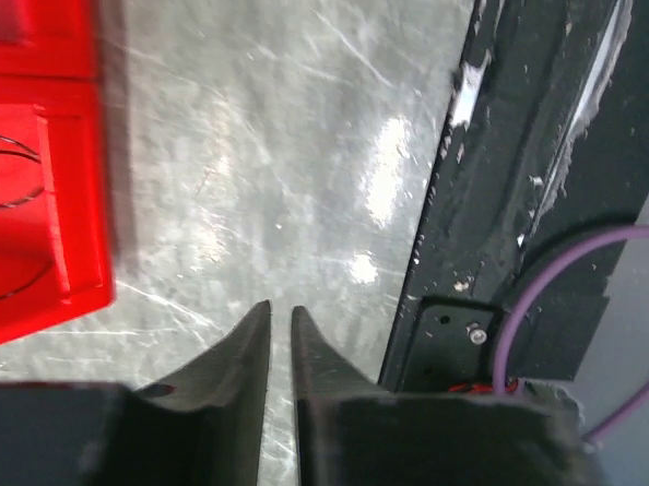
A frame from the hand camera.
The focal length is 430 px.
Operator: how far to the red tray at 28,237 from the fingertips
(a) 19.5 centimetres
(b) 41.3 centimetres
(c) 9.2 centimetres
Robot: a
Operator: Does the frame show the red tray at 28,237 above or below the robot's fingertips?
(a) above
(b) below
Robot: a
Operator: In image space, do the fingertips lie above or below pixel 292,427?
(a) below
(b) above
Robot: b
